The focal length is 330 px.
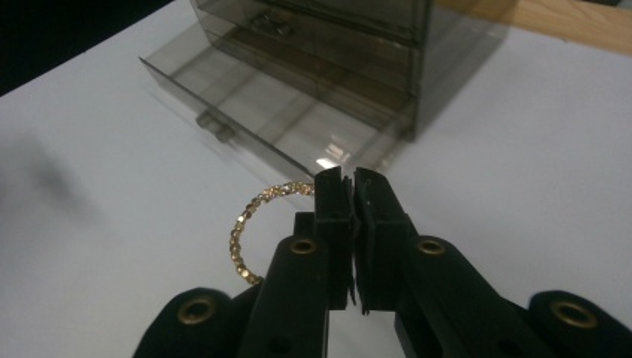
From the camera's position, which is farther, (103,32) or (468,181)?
(103,32)

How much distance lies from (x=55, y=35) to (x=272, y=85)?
0.959 ft

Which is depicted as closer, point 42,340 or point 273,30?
point 42,340

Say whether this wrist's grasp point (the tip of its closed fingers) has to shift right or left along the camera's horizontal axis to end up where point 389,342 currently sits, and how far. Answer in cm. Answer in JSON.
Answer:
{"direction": "right", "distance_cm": 2.6}

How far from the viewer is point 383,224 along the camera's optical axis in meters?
0.075

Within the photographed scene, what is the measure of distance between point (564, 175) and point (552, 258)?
55mm

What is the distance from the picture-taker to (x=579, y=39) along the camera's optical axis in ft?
0.821

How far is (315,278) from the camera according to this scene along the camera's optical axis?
0.062 m

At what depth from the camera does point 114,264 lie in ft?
0.659

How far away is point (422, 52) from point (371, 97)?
58mm

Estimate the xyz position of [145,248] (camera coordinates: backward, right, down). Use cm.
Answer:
(-20.4, -10.8, 4.4)

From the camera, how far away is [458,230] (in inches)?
7.00

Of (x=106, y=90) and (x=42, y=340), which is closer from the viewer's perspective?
(x=42, y=340)

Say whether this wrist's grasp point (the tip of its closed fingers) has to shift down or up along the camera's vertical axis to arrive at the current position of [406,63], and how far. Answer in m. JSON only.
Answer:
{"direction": "up", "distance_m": 0.068}

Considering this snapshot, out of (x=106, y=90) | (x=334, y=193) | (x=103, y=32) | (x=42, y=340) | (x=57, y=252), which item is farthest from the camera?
(x=103, y=32)

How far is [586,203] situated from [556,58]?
12.5cm

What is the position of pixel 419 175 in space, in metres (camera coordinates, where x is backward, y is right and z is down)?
(-0.201, 0.065, -0.002)

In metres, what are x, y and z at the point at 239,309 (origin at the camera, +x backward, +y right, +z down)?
(-0.063, -0.015, 0.025)

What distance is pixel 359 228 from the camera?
8.5cm

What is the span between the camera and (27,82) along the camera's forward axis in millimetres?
365

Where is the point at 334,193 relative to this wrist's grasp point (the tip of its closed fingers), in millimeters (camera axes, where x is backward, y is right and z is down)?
(22, -4, -3)

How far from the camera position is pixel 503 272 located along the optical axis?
0.162m

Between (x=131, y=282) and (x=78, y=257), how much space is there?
4.9 cm

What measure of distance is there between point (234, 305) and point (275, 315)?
1.2 cm

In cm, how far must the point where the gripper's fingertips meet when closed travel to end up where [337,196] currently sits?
2.4

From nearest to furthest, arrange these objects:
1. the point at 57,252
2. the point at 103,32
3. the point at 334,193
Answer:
the point at 334,193
the point at 57,252
the point at 103,32

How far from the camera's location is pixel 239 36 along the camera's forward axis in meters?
0.272
